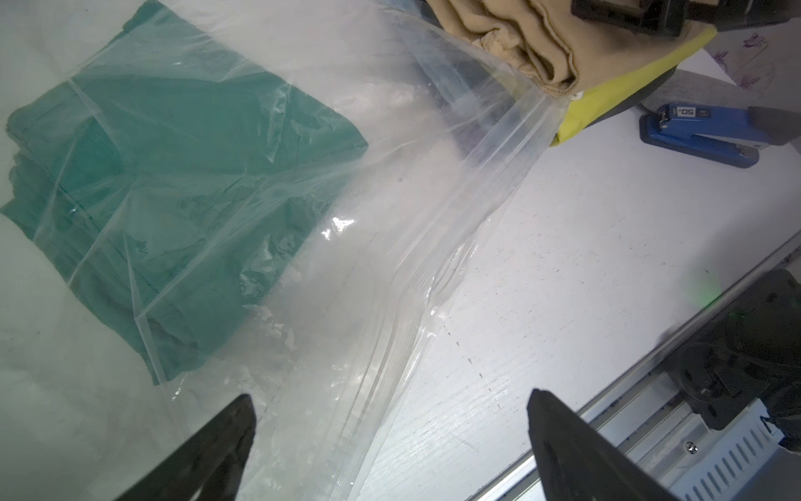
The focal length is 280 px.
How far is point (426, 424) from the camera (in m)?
0.257
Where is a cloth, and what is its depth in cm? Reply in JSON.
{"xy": [571, 53], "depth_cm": 20.6}
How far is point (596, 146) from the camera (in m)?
0.354
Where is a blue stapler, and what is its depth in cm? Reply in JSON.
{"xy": [721, 134], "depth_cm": 34.0}
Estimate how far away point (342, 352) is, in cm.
26.4
